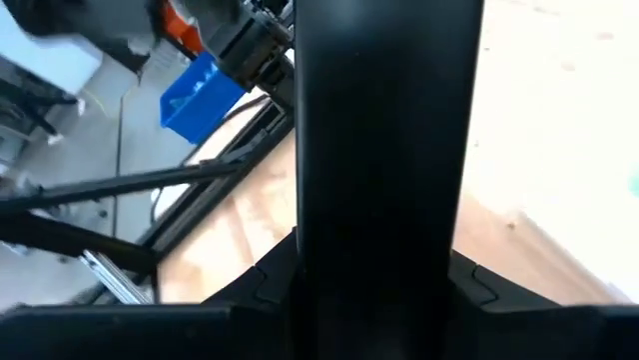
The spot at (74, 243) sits 442 mm from the camera.
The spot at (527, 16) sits 330 mm from the camera.
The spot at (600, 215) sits 225 mm from the camera.
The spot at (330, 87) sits 60 mm from the camera.
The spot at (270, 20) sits 397 mm from the camera.
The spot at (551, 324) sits 42 mm from the camera.
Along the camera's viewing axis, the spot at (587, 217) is 229 mm out.
